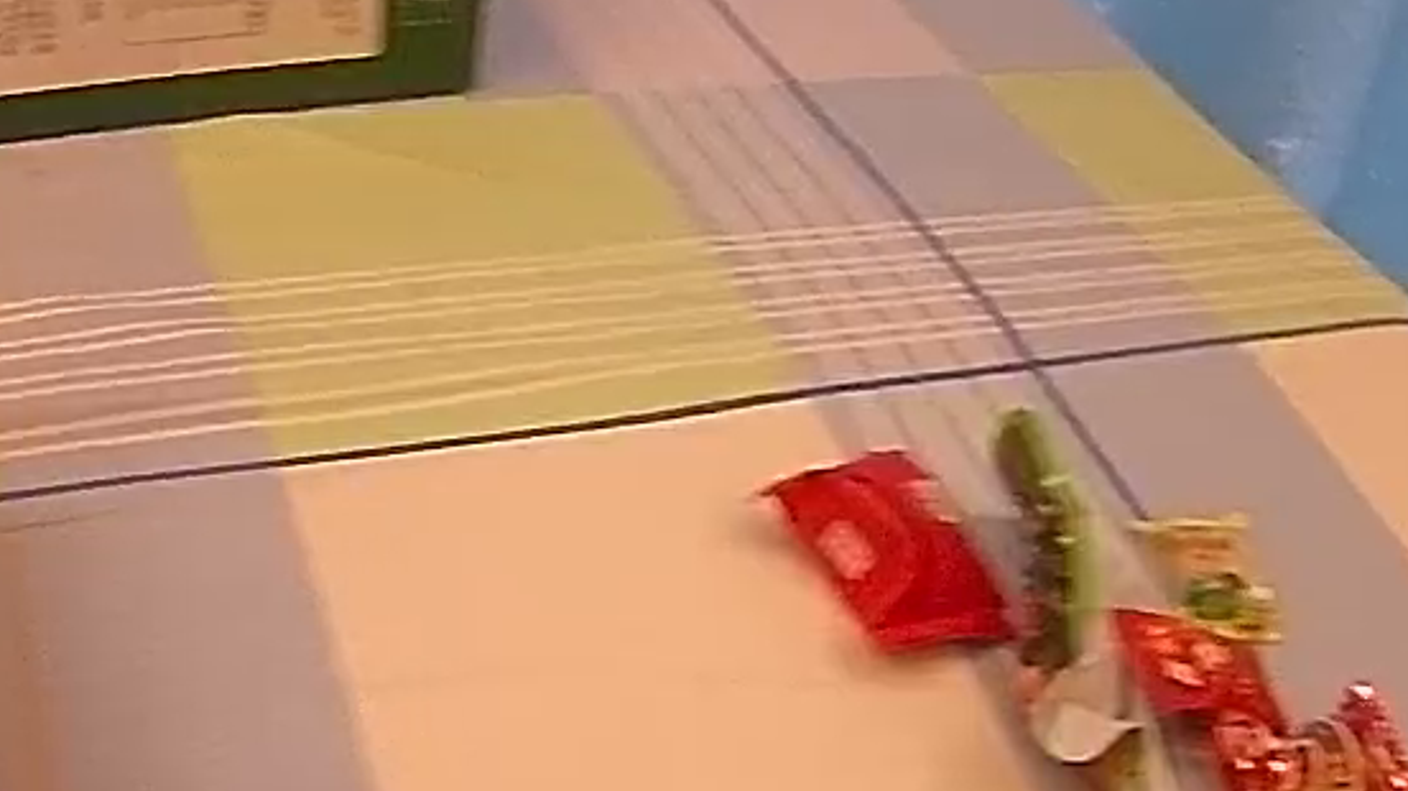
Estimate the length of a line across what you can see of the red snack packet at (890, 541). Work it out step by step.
True size ≈ 5.3 cm
Endpoints: (834, 465), (964, 642)
Apparent size = √((964 − 834)² + (642 − 465)²) = 220 px
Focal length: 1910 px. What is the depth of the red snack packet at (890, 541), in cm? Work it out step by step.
Distance = focal length × true size ÷ apparent size = 1910 × 5.3 ÷ 220 = 46.0 cm
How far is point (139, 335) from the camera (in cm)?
50.8
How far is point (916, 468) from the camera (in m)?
0.477
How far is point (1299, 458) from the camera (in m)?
0.536
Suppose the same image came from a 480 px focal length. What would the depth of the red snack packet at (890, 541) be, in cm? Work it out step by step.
Distance = focal length × true size ÷ apparent size = 480 × 5.3 ÷ 220 = 11.6 cm
